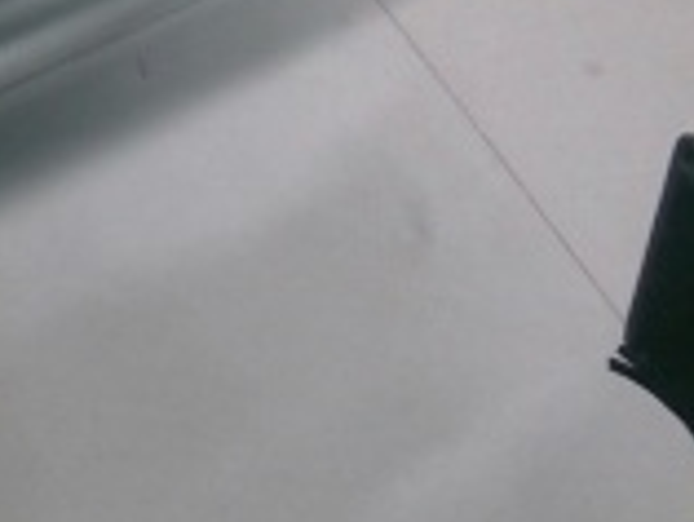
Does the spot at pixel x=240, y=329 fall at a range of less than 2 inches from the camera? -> nope
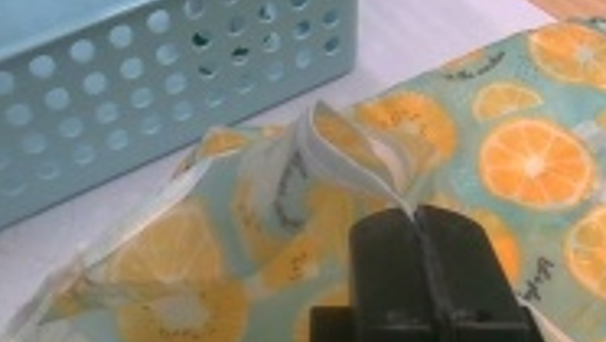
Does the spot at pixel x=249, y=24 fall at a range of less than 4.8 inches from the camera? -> nope
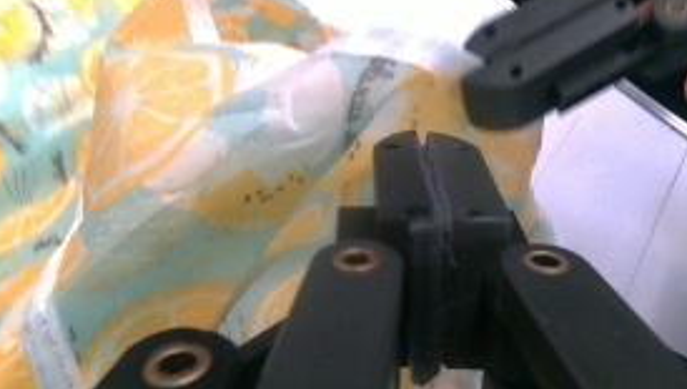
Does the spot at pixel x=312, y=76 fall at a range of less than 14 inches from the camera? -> yep
